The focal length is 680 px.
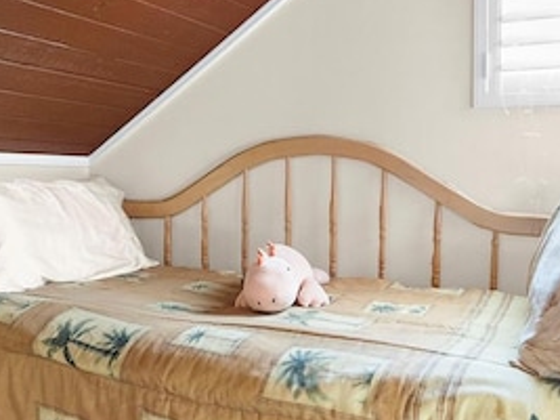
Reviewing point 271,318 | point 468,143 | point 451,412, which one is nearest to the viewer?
point 451,412

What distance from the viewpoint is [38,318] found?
1.66 m

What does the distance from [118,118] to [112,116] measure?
0.14ft

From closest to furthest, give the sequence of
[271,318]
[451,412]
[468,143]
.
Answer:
1. [451,412]
2. [271,318]
3. [468,143]

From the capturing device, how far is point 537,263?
5.06 feet

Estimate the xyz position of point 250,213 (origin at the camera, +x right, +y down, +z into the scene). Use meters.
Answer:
(-0.11, 0.01, 2.42)

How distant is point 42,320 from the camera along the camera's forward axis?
1654mm

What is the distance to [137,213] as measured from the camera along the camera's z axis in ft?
8.53

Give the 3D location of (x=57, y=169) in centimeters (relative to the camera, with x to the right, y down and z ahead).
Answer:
(-87, -16, 259)

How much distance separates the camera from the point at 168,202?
2535mm

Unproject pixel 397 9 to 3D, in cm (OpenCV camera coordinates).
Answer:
(38, -65, 217)

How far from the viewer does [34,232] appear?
6.73ft

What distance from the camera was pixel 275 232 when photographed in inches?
94.4

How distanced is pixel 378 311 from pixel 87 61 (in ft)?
3.87

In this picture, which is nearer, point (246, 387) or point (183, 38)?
point (246, 387)

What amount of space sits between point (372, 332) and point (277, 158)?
3.19 feet

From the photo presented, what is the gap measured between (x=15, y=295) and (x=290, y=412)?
0.94m

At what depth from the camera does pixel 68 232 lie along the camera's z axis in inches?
85.0

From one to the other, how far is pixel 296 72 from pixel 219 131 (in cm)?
37

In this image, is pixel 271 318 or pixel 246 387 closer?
pixel 246 387

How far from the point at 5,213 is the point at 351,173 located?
110 cm

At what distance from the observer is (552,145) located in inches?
78.4

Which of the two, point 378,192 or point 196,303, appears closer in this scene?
point 196,303
